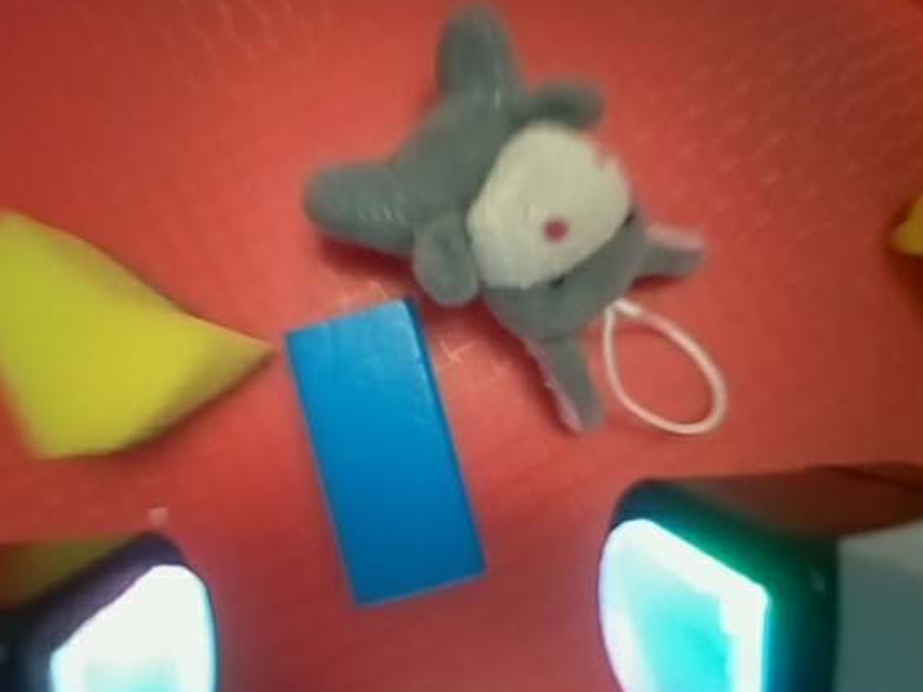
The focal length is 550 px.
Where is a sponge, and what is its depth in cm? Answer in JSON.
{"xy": [72, 330], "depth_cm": 10.3}
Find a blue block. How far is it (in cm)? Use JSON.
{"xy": [384, 451], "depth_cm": 11.3}
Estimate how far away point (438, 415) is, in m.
0.11
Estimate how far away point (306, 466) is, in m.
0.13
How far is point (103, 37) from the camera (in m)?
0.14
